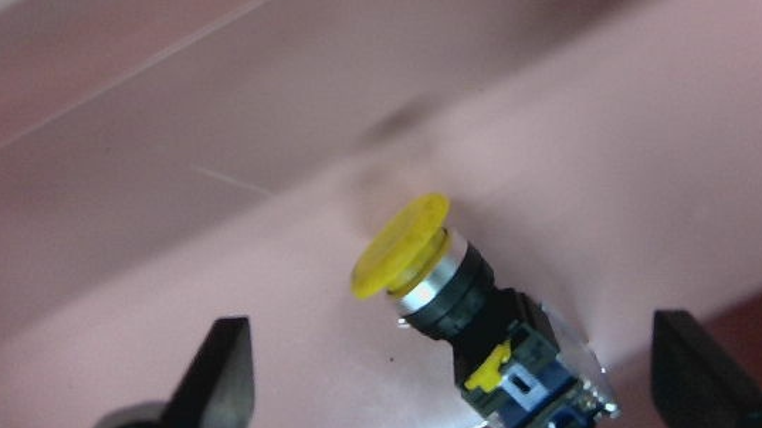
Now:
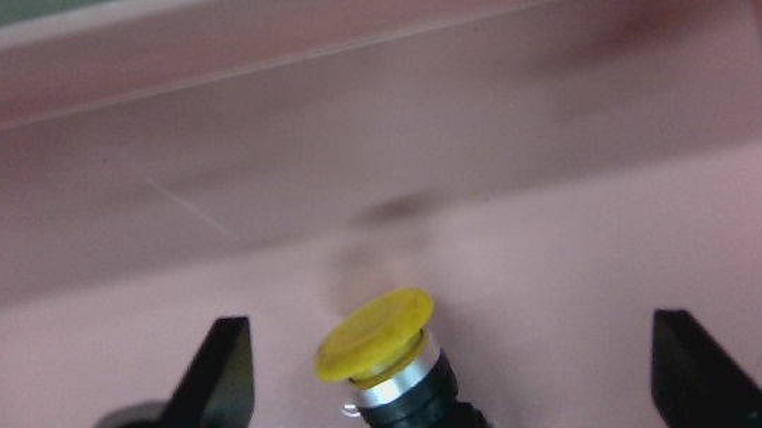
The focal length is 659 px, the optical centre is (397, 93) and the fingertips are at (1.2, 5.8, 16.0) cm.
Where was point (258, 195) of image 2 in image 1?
[261, 144]
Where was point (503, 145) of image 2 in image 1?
[482, 34]
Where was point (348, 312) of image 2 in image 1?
[375, 231]
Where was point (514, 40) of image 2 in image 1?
out of view
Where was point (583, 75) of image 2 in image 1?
out of view
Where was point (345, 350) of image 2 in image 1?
[373, 266]
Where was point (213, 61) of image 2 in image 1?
[172, 25]
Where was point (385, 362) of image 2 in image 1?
[414, 266]
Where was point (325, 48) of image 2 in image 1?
out of view
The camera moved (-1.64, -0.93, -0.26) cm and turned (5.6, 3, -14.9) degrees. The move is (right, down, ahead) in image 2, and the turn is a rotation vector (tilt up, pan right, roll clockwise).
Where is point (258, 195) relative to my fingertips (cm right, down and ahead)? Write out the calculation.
Match in image 1: (261, 144)
Lens distortion: small
Corrected for the turn = (261, 144) rotated by (-5.6, -3, 14.9) degrees = (206, 168)
Disparity in x = 206 - 258 = -52 px
Pixels from centre = 206 - 397 = -191 px
Depth = (focal length · move right - pixels from centre · move ahead) / disparity = (659 · (-1.64) - (-191) · (-0.26)) / (-52) = (-1080.76 - 49.66) / (-52) = -1130.42 / (-52) = 21.7 cm
Right of the camera = (x - centre x) · depth / focal length = (258 - 397) · 21.7 / 659 = -4.6 cm
Down from the camera = (y - centre y) · depth / focal length = (195 - 93) · 21.7 / 659 = 3.4 cm
From the fingertips = (right, down, depth) - fingertips = (-4.6, 3.4, 21.7) - (1.2, 5.8, 16.0) = (-5.8, -2.4, 5.7) cm
Between the fingers? no
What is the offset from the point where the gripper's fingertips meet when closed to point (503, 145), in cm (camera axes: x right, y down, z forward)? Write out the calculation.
Match in image 1: (482, 34)
Lens distortion: small
Corrected for the turn = (482, 34) rotated by (-5.6, -3, 14.9) degrees = (451, 117)
Disparity in x = 451 - 503 = -52 px
Pixels from centre = 451 - 397 = 54 px
Depth = (focal length · move right - pixels from centre · move ahead) / disparity = (659 · (-1.64) - 54 · (-0.26)) / (-52) = (-1080.76 - (-14.04)) / (-52) = -1066.72 / (-52) = 20.5 cm
Right of the camera = (x - centre x) · depth / focal length = (503 - 397) · 20.5 / 659 = 3.3 cm
Down from the camera = (y - centre y) · depth / focal length = (145 - 93) · 20.5 / 659 = 1.6 cm
From the fingertips = (right, down, depth) - fingertips = (3.3, 1.6, 20.5) - (1.2, 5.8, 16.0) = (2.1, -4.2, 4.5) cm
Between the fingers? no
